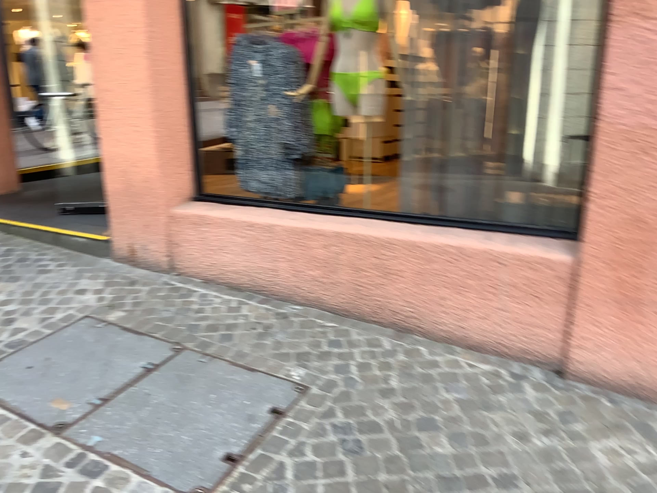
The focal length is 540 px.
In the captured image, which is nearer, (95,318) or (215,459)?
(215,459)

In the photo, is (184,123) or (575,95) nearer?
(575,95)

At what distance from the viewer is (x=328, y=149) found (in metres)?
3.98

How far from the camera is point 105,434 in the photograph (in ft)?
6.83

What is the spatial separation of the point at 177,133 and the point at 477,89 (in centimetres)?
179

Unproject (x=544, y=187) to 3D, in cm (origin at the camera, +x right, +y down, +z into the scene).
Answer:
(111, -30, 274)

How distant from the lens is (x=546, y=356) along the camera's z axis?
8.21ft

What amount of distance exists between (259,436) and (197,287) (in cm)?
147

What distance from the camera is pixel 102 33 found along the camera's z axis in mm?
3307

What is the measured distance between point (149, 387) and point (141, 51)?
6.45 ft

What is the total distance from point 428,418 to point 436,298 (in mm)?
708

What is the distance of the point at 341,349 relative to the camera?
2.66 m

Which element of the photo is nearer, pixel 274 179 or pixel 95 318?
pixel 95 318

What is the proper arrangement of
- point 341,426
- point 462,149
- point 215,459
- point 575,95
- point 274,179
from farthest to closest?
point 274,179
point 462,149
point 575,95
point 341,426
point 215,459

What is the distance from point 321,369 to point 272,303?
75 cm

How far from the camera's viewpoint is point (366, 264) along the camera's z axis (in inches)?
112

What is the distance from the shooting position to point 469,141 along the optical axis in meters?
2.86

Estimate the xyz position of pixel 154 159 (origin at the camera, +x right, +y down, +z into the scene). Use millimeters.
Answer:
(-1031, -534, 3322)

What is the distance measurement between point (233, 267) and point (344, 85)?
1.27 meters

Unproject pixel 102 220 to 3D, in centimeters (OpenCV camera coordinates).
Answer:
(-172, -20, 426)

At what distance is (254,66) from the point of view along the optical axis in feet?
11.7

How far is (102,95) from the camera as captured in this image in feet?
11.2

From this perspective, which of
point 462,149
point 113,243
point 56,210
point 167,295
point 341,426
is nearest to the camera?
point 341,426
